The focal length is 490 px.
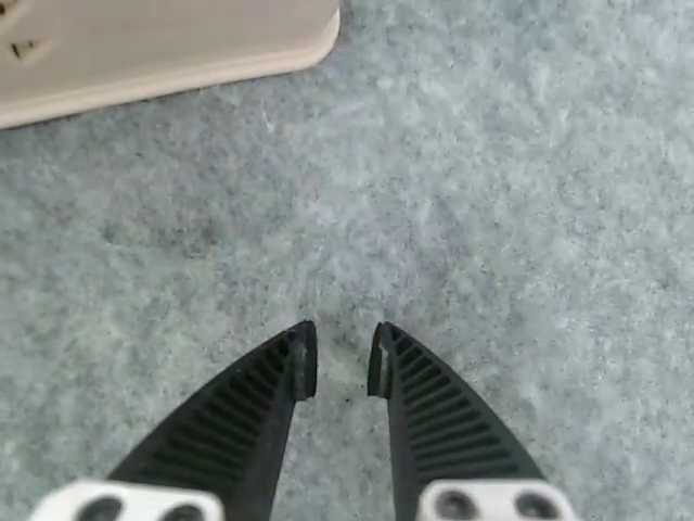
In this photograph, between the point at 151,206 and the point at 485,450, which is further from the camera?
the point at 151,206

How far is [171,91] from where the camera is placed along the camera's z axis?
140 millimetres

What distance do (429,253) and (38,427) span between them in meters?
0.126

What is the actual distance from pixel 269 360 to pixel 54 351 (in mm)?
66

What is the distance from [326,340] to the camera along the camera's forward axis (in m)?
0.155

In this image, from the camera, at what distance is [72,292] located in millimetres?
137

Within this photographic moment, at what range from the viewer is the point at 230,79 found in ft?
0.472

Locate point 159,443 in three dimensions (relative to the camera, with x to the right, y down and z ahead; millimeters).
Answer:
(-34, 31, 85)

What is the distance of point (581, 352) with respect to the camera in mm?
181

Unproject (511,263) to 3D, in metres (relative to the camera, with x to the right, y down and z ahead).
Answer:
(0.055, 0.000, 0.175)

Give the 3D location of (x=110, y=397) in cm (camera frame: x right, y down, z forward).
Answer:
(-6.9, 3.8, 13.9)

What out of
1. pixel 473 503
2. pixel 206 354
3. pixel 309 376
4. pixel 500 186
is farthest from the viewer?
pixel 500 186

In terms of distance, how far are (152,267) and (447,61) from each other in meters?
0.120

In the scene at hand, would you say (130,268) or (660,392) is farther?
(660,392)

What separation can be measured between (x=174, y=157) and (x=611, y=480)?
0.189 meters

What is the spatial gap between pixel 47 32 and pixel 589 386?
0.193 m

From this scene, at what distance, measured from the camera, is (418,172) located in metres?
0.166

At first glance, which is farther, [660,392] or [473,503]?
[660,392]

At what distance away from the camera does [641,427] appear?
187mm

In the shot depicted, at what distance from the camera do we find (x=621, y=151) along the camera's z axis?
0.191 m

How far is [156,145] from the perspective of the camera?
14.4 centimetres

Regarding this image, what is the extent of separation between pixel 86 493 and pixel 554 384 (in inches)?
6.08

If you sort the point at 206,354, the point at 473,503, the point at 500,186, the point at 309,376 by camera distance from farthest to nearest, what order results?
the point at 500,186, the point at 206,354, the point at 309,376, the point at 473,503
